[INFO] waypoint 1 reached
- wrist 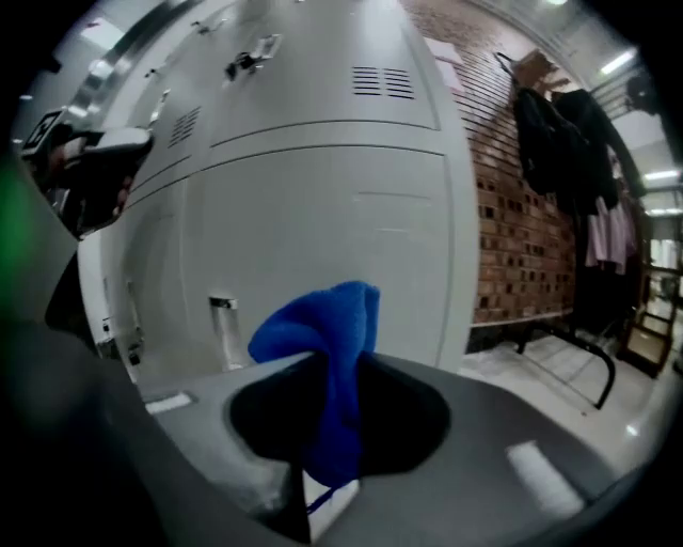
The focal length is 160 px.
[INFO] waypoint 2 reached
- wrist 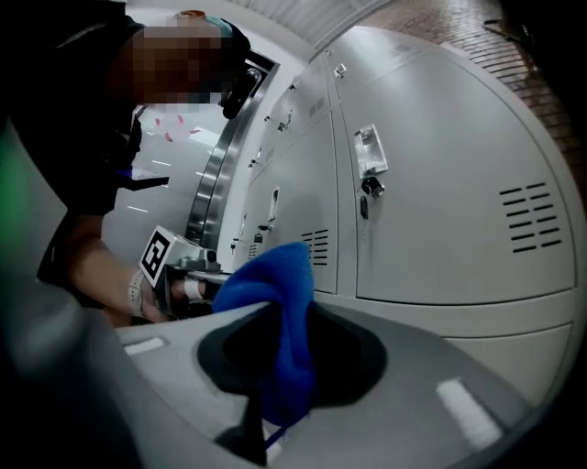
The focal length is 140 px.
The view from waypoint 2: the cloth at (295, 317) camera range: 9.7cm
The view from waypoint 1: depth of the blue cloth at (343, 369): 9.7cm
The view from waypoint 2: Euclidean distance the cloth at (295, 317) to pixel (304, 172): 30.2cm
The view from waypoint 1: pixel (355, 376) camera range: 9.6cm
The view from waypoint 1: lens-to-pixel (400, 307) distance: 13.7cm
